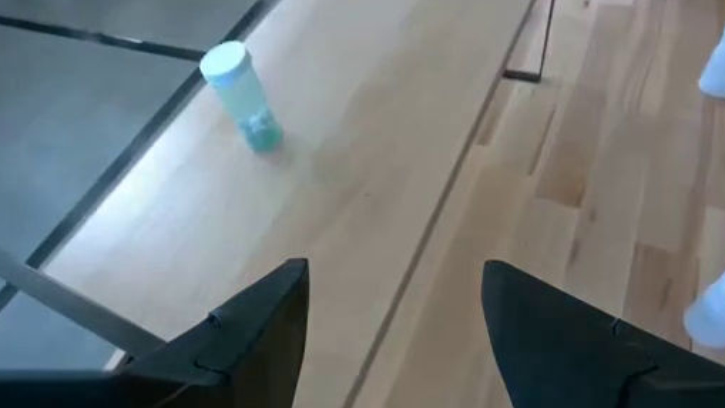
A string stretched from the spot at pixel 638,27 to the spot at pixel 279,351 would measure 562 mm.
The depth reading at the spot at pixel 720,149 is 390 mm.
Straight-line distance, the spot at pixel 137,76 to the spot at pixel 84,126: 337 mm.
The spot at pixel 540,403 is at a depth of 80 mm.
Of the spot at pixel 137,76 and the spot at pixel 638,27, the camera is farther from the spot at pixel 137,76.
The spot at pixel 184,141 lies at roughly 304 mm from the camera.
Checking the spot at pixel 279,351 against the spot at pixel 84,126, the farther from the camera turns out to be the spot at pixel 84,126.
